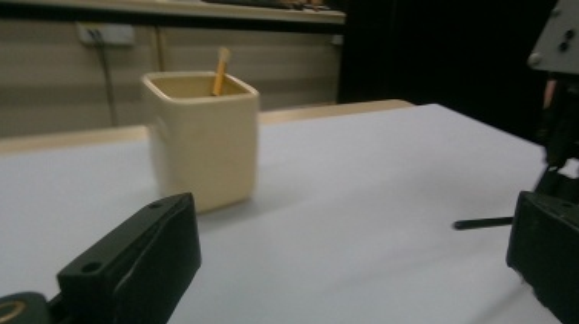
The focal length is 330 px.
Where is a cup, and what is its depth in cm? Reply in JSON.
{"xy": [202, 126], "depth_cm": 26.2}
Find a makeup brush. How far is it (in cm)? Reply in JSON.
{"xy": [224, 54], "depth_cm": 32.3}
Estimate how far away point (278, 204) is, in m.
0.340
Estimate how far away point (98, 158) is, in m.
0.372
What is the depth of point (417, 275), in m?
0.277
